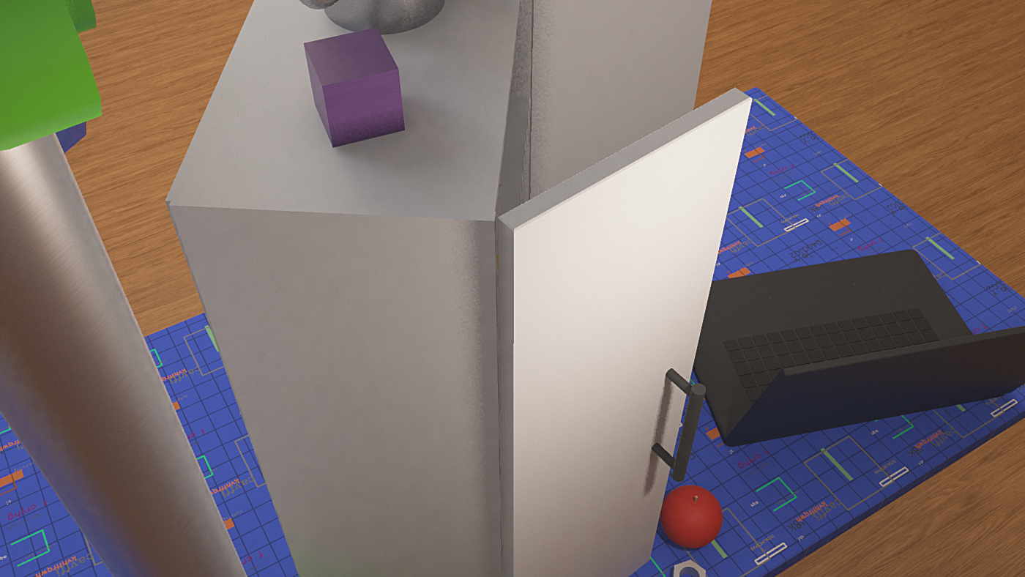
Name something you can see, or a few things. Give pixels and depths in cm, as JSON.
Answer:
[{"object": "laptop", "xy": [837, 326], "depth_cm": 124.2}]

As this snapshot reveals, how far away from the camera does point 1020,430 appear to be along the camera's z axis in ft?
6.66

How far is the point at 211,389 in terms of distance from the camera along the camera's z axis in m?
1.19

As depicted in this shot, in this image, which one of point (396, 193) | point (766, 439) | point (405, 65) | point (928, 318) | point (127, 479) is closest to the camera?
point (127, 479)

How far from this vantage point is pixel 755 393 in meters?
1.17

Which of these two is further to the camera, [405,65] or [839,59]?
[839,59]

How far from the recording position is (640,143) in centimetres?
56.6

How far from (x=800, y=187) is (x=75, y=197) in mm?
1211

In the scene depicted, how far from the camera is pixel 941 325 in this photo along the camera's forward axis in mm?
1243

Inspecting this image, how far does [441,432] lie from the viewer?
2.217 feet

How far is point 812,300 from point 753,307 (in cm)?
7.8

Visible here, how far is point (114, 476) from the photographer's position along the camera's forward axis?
471mm

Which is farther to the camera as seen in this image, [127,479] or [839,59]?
[839,59]

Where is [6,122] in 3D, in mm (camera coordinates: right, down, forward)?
(-159, -52, 311)

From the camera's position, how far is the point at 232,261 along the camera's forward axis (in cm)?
56.0

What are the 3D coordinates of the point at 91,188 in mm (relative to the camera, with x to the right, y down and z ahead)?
(-1074, -255, 2520)

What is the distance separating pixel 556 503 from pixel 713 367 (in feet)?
1.55

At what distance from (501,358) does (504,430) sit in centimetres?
7.8
